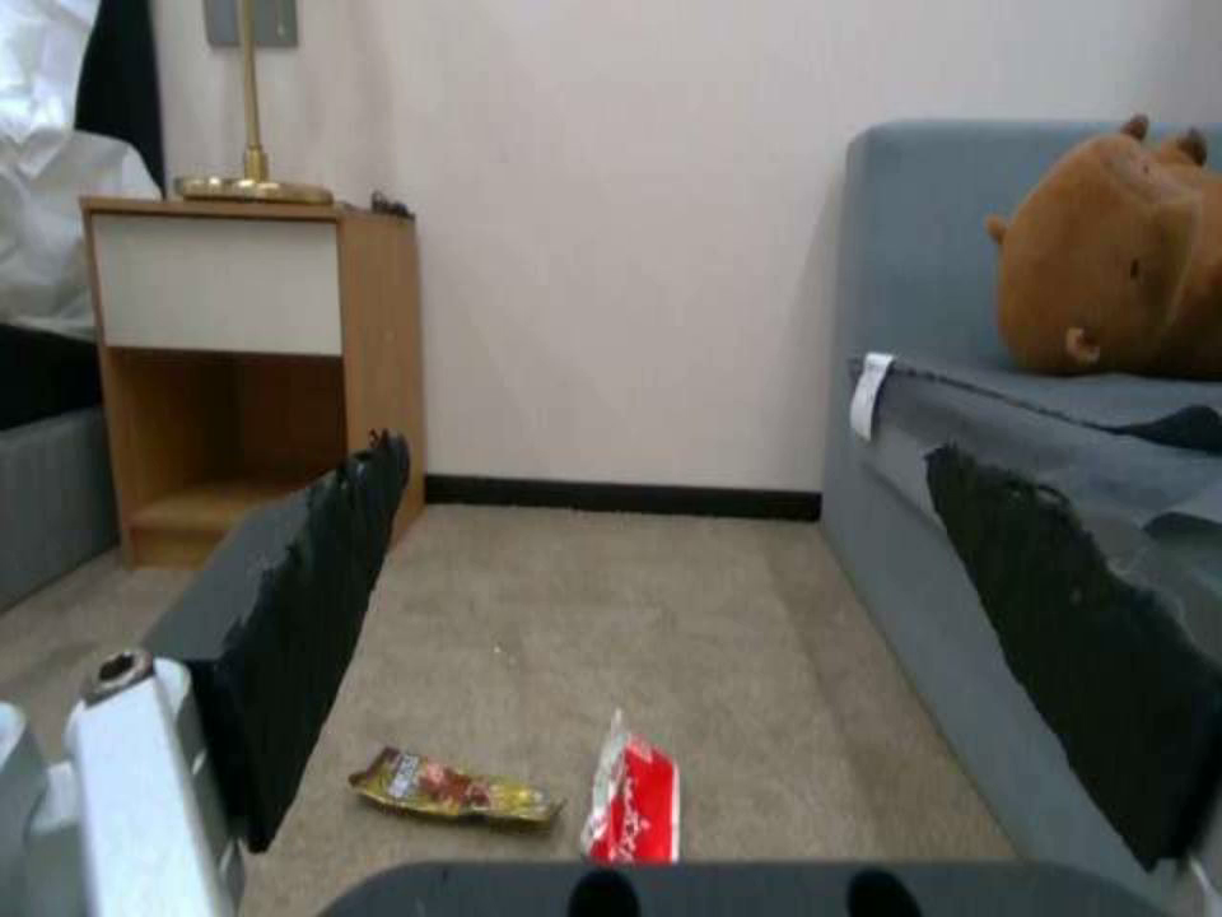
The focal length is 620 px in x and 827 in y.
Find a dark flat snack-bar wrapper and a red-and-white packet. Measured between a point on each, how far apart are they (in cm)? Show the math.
Dark flat snack-bar wrapper: at (453, 785), depth ≈ 62.6 cm
Red-and-white packet: at (633, 796), depth ≈ 59.9 cm
Difference in the image plane ≈ 18.1 cm
Depth difference = 62.6 - 59.9 = 2.7 cm
Distance = √(difference in the image plane² + depth difference²) = √(18.1² + 2.7²) = 18.3 cm
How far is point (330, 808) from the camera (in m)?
0.608
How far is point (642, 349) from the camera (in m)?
1.257
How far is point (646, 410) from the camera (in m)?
1.277
